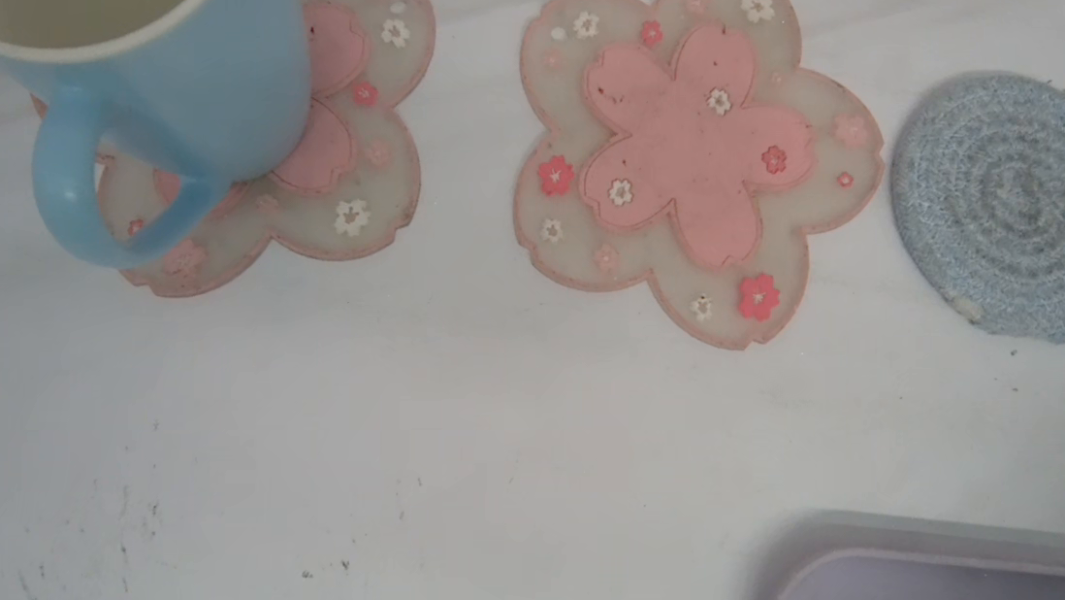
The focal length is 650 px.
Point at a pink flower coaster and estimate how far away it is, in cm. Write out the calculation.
Position in the image: (706, 152)
Opposite edges: (522, 71), (861, 208)
Size in the image = sqrt((861 - 522)^2 + (208 - 71)^2) = 366 px
Physical size: about 14.8 cm
Depth = focal length * physical size / size in the image = 650 * 14.8 / 366 = 26.3 cm
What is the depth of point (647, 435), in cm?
24.5
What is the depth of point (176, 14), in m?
0.148
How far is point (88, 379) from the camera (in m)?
0.235
